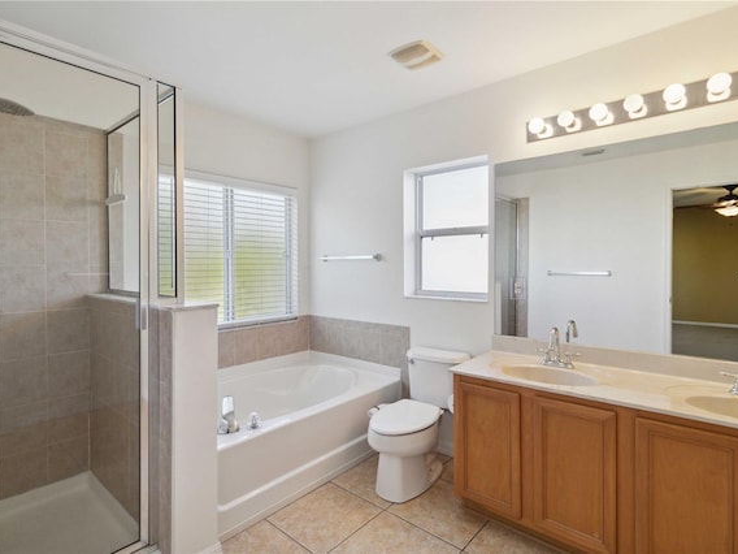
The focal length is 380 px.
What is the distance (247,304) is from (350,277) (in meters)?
0.90

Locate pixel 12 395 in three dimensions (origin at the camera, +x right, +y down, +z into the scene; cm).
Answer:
(-197, 66, 212)

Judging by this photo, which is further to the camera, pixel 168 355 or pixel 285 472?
pixel 285 472

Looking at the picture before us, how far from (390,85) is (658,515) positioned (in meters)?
2.60

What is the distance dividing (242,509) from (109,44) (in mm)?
2541

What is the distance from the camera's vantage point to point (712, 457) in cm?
140

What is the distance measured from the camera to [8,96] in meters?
1.97

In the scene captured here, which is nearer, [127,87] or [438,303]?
[127,87]

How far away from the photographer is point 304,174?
3582mm

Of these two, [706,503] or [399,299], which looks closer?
[706,503]

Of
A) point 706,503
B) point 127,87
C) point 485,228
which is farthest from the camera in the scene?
point 485,228

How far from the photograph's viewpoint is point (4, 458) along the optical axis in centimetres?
208

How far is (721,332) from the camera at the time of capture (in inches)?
71.0

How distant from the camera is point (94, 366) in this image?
222 centimetres

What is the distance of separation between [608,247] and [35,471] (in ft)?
11.3

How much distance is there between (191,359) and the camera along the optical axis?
1700 mm

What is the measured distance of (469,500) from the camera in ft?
6.69

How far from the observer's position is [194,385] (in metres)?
1.71

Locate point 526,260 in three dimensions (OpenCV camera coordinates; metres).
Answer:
(0.99, -0.10, 2.41)

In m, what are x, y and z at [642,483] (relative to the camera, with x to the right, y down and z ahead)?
(1.09, 0.82, 1.53)

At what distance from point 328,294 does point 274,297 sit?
477mm

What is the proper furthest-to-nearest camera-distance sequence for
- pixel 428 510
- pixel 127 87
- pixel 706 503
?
1. pixel 428 510
2. pixel 127 87
3. pixel 706 503

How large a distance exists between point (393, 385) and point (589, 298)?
149cm
